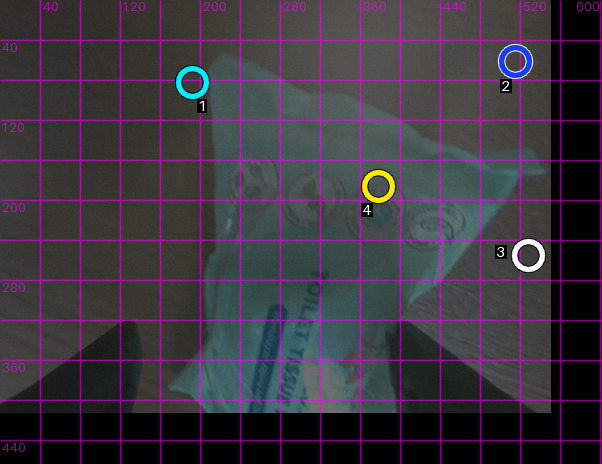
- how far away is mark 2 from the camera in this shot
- Around 0.107 metres
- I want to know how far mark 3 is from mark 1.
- Around 0.121 metres
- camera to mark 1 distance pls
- Around 0.117 metres
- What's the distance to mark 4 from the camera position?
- Around 0.084 metres
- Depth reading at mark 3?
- Around 0.122 metres
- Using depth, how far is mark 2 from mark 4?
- Around 0.063 metres
